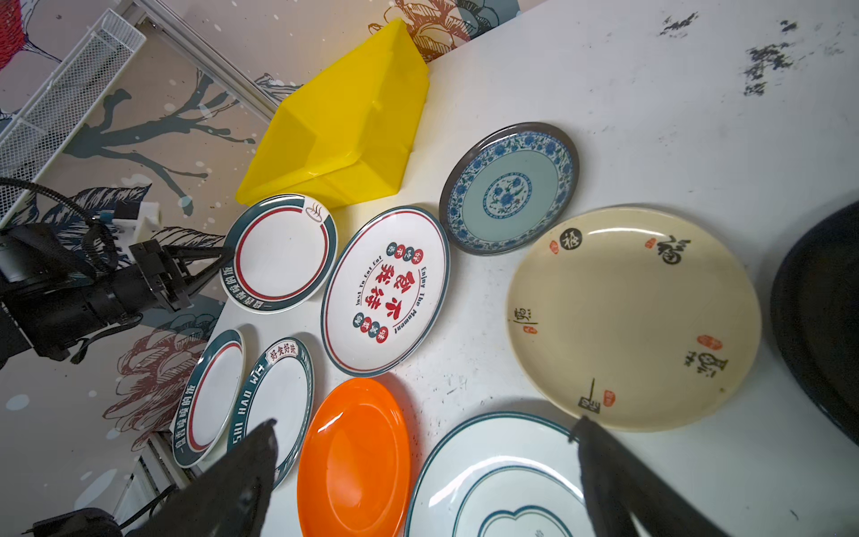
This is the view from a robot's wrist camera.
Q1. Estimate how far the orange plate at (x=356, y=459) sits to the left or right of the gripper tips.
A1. 2.8 inches left

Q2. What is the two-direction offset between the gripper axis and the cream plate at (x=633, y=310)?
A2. 6.0 inches right and 1.6 inches down

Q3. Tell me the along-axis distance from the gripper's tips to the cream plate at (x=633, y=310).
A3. 4.7 inches

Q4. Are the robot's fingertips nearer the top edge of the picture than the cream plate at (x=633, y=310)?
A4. No

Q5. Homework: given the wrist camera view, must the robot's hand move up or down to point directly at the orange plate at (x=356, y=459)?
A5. Down

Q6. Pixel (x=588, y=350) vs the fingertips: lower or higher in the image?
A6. Higher

